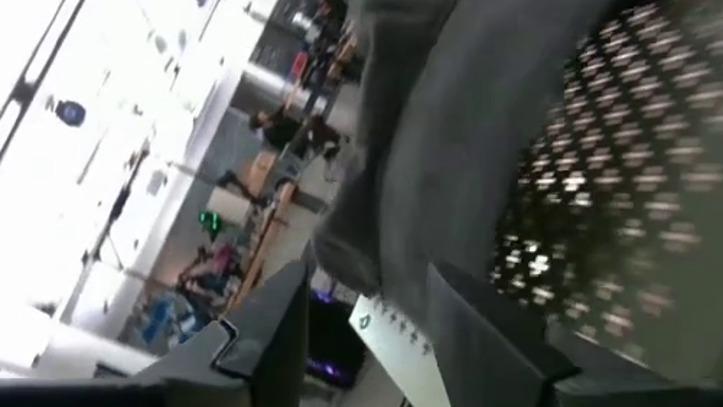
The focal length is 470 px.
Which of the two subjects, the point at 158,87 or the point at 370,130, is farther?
the point at 158,87

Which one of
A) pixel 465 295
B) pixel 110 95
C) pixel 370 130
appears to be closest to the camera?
pixel 465 295

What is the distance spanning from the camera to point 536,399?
0.215 ft

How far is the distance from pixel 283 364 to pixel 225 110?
386.4cm

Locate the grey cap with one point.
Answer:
(450,111)

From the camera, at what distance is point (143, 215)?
10.898 ft

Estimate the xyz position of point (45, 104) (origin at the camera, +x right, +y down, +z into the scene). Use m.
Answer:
(-2.155, -0.675, 3.044)

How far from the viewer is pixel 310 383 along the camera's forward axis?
2.888m

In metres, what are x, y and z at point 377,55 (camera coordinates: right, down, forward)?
(0.006, -0.063, 0.201)

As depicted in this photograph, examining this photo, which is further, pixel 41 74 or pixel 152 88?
pixel 152 88

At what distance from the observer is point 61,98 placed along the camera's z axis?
3.108 metres

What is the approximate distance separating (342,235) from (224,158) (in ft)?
12.059

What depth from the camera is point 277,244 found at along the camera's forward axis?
9.508 feet

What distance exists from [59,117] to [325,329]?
2.343 m

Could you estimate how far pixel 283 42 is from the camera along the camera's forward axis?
12.381 ft

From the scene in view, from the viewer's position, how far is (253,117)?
379.1 cm

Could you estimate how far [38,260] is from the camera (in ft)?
10.138

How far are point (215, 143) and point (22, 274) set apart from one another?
1.632 metres
